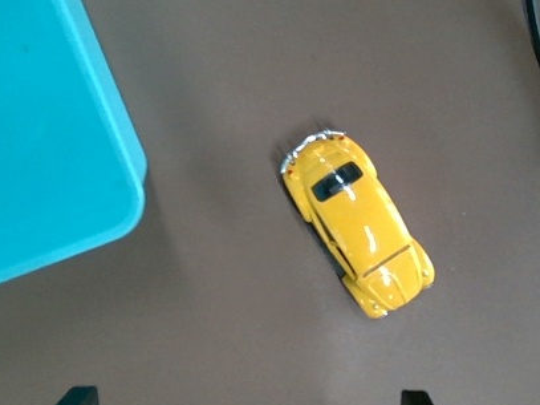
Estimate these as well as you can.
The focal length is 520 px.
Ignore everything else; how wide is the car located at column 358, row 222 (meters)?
Around 0.042 m

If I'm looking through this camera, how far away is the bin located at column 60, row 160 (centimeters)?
Around 26.3 cm

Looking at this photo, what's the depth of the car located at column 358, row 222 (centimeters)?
Around 25.9 cm

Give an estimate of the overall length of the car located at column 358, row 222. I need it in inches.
Around 4.1 in

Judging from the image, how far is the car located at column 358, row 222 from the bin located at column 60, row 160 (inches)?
Around 6.1 in

